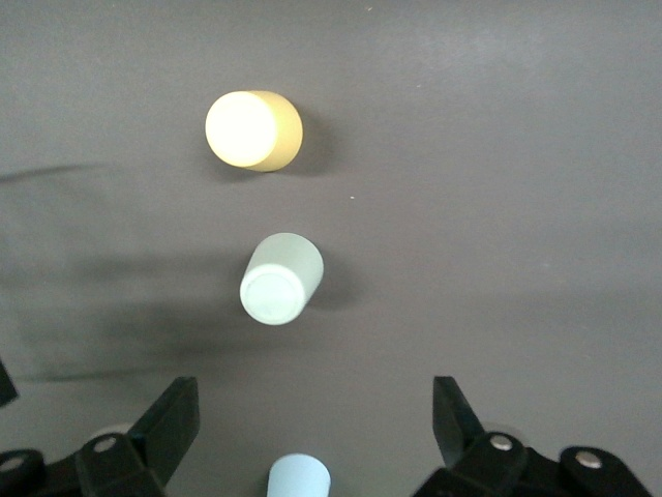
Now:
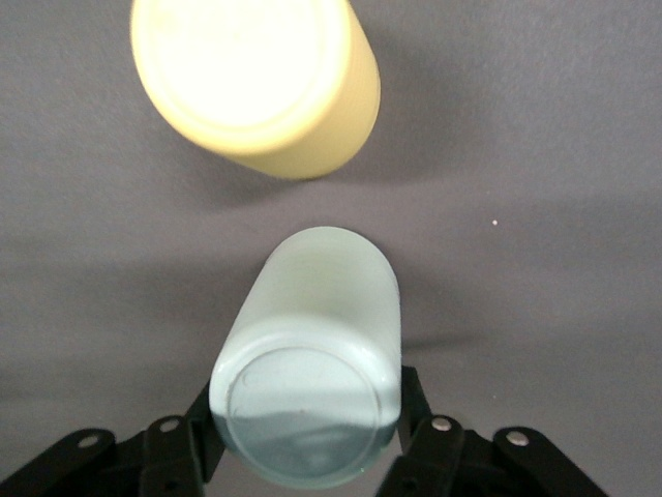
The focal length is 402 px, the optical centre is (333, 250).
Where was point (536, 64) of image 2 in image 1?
[371, 127]
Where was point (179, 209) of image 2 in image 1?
[205, 181]
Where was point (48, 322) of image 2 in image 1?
[135, 232]
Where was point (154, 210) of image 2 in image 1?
[193, 180]
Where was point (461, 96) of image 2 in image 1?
[338, 138]
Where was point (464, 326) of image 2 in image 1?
[339, 245]
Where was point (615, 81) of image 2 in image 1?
[406, 137]
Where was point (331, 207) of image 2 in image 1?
[278, 185]
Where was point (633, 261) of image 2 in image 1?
[416, 219]
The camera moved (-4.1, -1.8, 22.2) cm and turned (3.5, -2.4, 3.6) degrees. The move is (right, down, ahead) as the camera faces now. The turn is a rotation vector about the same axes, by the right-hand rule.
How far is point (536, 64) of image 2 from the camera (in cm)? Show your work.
Match in image 1: (371, 127)
Lens distortion: small
Corrected for the turn = (371, 127) rotated by (-3.5, 2.4, -3.6) degrees = (380, 150)
Parallax in x = 380 − 536 = -156 px
Pixels from centre = 380 − 333 = 47 px
Depth = (focal length × move right − pixels from centre × move ahead) / parallax = (402 × (-4.1) − 47 × 22.2) / (-156) = (-1648.2 − 1043.4) / (-156) = -2691.6 / (-156) = 17.3 cm
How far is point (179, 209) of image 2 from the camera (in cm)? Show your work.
Match in image 1: (205, 181)
Lens distortion: small
Corrected for the turn = (205, 181) rotated by (-3.5, 2.4, -3.6) degrees = (221, 214)
Parallax in x = 221 − 179 = 42 px
Pixels from centre = 221 − 333 = -112 px
Depth = (focal length × move right − pixels from centre × move ahead) / parallax = (402 × (-4.1) − (-112) × 22.2) / 42 = (-1648.2 − (-2486.4)) / 42 = 838.2 / 42 = 20.0 cm
